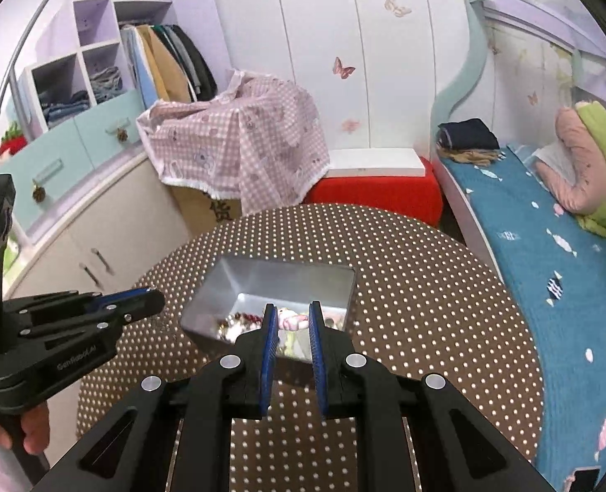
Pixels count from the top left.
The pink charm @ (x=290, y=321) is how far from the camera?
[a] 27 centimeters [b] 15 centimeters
[a]
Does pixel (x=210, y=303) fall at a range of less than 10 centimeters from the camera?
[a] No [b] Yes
[a]
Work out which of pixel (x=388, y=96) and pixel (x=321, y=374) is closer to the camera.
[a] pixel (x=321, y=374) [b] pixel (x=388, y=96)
[a]
